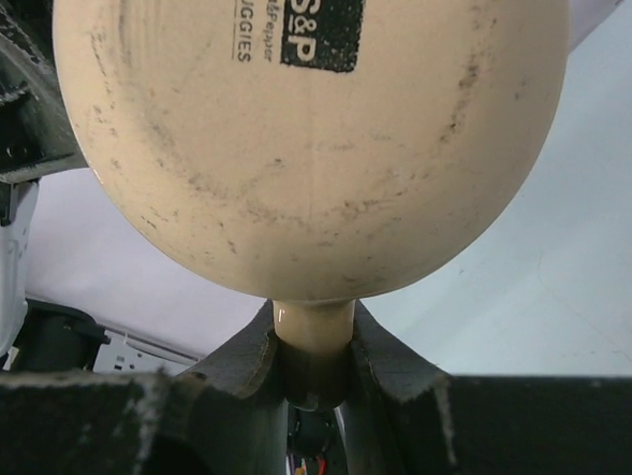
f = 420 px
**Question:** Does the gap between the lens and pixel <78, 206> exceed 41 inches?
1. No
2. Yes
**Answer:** 1

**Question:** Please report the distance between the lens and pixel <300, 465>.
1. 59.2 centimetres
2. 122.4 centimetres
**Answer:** 1

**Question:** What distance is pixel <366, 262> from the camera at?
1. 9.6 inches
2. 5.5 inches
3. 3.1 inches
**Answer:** 3

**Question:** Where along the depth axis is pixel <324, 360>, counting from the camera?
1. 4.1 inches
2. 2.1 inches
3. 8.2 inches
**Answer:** 1

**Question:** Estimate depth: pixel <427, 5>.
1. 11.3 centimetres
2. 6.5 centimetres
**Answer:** 2

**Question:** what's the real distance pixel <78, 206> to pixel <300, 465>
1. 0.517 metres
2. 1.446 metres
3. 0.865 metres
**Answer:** 1

